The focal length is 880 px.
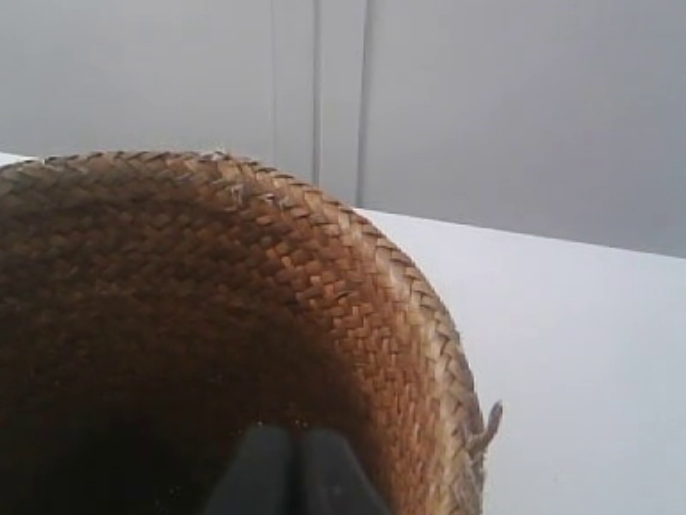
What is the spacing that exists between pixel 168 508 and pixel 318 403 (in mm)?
122

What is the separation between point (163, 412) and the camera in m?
0.442

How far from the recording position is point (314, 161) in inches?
46.10

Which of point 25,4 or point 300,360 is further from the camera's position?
point 25,4

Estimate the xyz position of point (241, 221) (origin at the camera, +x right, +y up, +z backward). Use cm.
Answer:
(-4.2, 1.5, -36.5)

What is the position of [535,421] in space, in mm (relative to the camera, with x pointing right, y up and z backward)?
(123, -106, -574)

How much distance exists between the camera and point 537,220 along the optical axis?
1189 millimetres

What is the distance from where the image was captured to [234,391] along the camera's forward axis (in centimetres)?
42.7

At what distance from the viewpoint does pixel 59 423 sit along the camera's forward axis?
41.9 cm

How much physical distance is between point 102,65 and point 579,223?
0.658 meters

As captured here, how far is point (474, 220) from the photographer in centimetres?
120.4

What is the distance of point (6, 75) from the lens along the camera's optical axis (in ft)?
3.808

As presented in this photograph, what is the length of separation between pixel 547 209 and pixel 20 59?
72.1 centimetres

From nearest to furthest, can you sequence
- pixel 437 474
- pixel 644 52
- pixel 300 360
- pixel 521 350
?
pixel 437 474
pixel 300 360
pixel 521 350
pixel 644 52

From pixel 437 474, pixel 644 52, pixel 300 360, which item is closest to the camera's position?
pixel 437 474

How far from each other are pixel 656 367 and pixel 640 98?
53.2cm

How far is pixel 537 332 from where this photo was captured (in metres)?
0.635

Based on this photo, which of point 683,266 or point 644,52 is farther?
point 644,52

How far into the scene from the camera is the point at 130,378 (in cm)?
42.6

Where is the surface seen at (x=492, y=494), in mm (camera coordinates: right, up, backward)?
(89, -142, -531)

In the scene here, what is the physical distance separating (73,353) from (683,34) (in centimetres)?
82.5

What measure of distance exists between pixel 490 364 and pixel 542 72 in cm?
54.0

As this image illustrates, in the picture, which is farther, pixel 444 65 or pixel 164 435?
pixel 444 65
